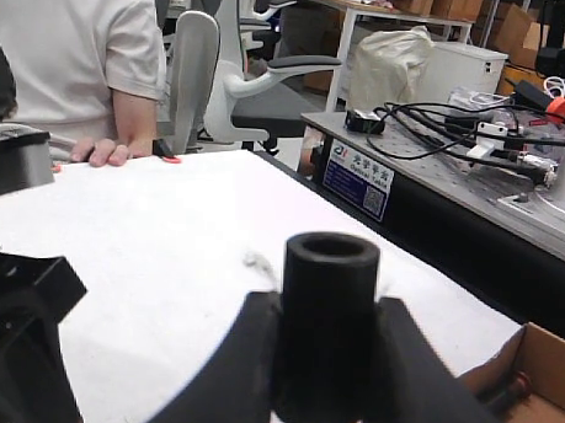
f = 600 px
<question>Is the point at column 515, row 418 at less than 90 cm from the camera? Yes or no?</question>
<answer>Yes.</answer>
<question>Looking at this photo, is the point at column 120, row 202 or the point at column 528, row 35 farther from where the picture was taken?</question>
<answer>The point at column 528, row 35.</answer>
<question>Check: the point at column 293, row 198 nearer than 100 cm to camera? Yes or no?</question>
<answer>Yes.</answer>
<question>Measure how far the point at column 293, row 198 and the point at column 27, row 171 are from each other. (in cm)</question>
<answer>approx 41 cm</answer>
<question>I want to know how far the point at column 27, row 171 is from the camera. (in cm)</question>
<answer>Looks like 31 cm.</answer>
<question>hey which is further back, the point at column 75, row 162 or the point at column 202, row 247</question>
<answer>The point at column 75, row 162 is the farther one.</answer>
